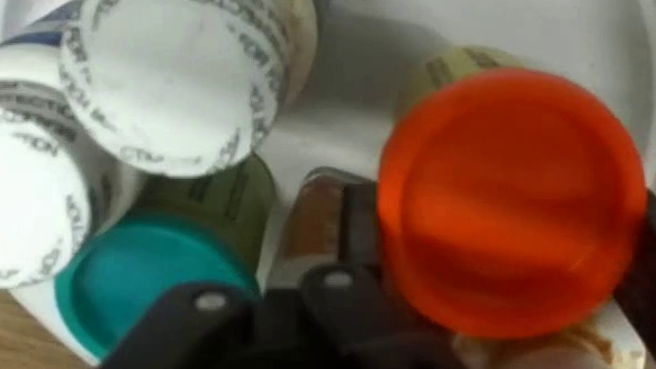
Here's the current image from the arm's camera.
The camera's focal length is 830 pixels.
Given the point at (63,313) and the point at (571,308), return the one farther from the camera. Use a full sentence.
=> Seen from the camera, of the point at (63,313) and the point at (571,308) the further one is the point at (63,313).
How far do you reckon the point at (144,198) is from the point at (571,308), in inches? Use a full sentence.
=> The real-world distance between the point at (144,198) and the point at (571,308) is approximately 3.9 inches.
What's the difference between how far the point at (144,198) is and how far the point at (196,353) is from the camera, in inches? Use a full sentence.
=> How much farther the point at (144,198) is than the point at (196,353) from the camera: 3.4 inches.
